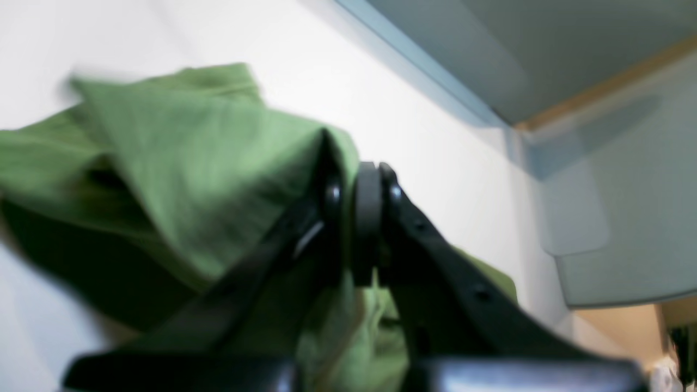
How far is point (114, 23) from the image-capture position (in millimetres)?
253

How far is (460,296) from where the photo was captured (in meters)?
0.061

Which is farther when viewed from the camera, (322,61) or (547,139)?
(547,139)

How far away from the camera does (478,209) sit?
502 mm

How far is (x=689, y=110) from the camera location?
0.535m

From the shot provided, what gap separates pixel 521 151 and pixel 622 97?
224 mm

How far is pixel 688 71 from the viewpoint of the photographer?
1.810 feet

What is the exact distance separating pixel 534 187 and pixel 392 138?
0.429 meters

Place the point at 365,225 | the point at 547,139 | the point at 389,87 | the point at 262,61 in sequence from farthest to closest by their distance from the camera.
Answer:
the point at 547,139
the point at 389,87
the point at 262,61
the point at 365,225

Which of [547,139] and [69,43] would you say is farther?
[547,139]

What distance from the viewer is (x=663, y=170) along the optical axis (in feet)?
1.765

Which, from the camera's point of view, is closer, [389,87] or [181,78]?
[181,78]

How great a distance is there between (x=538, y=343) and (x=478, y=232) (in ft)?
1.512

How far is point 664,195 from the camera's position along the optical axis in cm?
52.7

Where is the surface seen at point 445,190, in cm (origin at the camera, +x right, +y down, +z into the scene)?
(14.4, -1.4, 46.6)

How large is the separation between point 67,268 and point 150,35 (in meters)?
0.212

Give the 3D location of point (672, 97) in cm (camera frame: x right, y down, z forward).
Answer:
(61.5, -19.7, 56.0)

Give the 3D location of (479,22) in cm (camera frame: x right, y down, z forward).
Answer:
(22.4, -31.7, 52.7)

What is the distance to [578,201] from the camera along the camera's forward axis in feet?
2.065

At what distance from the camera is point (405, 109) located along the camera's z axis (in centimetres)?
47.4

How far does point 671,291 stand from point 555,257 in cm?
17.7

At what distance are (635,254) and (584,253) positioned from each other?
0.260ft

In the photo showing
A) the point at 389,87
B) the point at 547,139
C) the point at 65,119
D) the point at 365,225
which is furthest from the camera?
the point at 547,139
